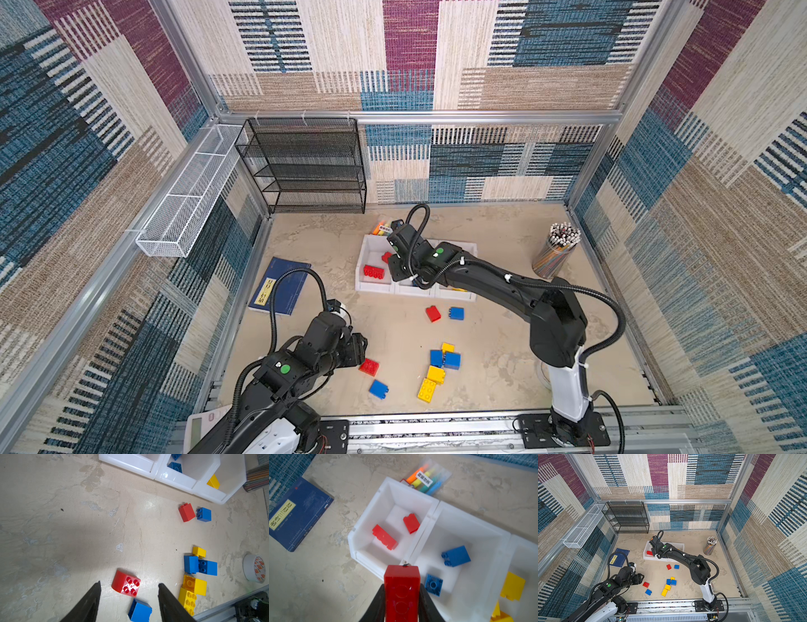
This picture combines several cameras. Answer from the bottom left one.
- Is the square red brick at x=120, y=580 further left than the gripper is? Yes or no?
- Yes
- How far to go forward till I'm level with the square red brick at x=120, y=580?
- Approximately 2.4 inches
